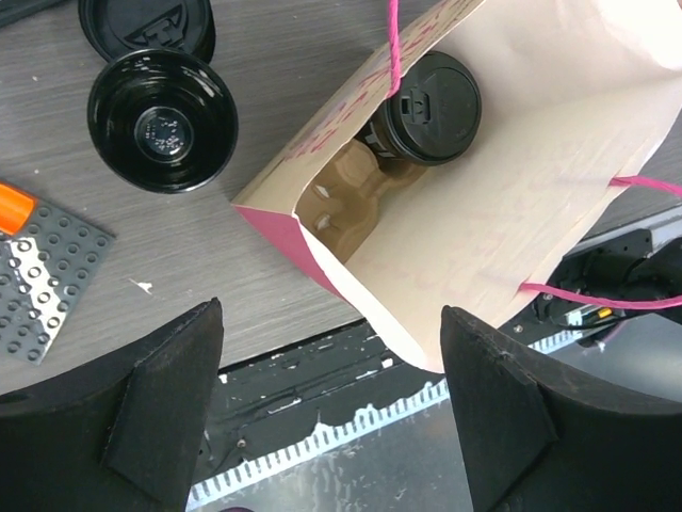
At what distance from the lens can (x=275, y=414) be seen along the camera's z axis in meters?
0.476

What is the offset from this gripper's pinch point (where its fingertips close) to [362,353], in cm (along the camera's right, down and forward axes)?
(2.7, 8.8, 35.5)

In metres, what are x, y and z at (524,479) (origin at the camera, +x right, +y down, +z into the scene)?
(0.034, 0.041, 0.084)

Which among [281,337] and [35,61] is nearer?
[35,61]

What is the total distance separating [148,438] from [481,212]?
10.41 inches

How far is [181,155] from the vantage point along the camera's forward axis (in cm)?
37.4

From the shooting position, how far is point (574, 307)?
23.35 inches

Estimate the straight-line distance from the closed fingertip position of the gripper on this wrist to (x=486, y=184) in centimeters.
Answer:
22.6

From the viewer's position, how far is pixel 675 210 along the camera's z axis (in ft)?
2.103

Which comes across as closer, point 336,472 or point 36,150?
point 36,150

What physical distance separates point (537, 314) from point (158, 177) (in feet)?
1.531

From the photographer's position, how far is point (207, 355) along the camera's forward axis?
0.132 m

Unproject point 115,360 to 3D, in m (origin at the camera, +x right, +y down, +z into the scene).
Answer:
(-0.047, 0.022, 0.095)

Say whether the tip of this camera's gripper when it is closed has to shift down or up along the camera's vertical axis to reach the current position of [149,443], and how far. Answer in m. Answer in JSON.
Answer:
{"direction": "down", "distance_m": 0.019}

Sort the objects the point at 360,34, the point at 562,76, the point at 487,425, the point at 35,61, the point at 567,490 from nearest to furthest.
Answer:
the point at 567,490
the point at 487,425
the point at 562,76
the point at 35,61
the point at 360,34

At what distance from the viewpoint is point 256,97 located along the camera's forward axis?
16.78 inches

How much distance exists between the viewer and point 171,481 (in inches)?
4.11

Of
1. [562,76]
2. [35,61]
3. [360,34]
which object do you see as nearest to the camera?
[562,76]

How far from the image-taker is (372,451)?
52.4 cm

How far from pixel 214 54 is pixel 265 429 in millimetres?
366

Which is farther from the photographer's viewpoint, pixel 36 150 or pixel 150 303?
pixel 150 303

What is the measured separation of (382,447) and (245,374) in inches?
7.37

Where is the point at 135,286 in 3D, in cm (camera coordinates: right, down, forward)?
(-18.6, 2.7, 41.4)

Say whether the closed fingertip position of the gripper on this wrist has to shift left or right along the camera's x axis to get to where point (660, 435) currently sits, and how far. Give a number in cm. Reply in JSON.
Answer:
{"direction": "right", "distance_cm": 3.8}

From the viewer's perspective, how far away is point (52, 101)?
0.371 meters

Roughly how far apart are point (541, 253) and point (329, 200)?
0.245 m

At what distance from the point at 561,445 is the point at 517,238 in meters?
0.206
